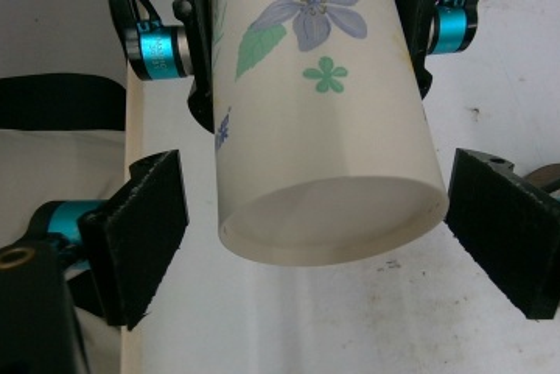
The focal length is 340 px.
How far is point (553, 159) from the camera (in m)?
0.259
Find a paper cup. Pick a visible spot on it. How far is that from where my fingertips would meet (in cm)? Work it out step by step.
Where the fingertips would meet: at (315, 206), depth ≈ 11.2 cm
Paper cup: at (294, 70), depth ≈ 6.3 cm
Forward = object depth - fingertip depth = 6.3 - 11.2 = -4.9 cm
Right of the fingertips ≈ -0.8 cm
Down from the fingertips ≈ -2.8 cm
Total distance = √(forward² + right² + down²) = √((-4.9)² + (-0.8)² + (-2.8)²) = 5.7 cm
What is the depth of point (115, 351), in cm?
31.2
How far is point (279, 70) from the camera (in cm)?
6.4
